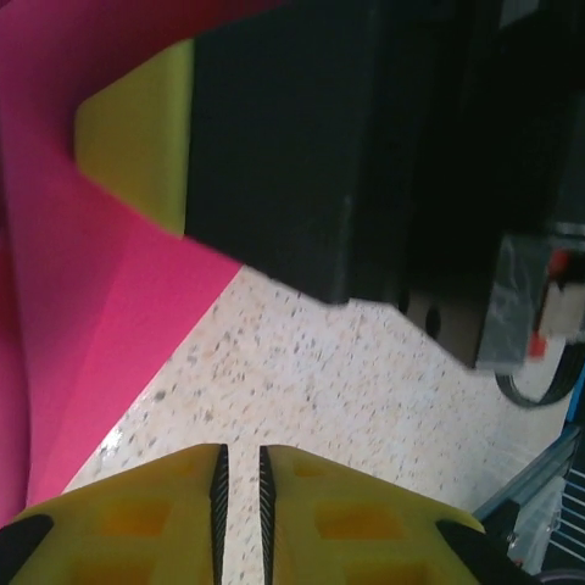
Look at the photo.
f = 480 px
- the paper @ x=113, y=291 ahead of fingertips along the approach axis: 5.0 centimeters
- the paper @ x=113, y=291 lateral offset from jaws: 3.7 centimeters left
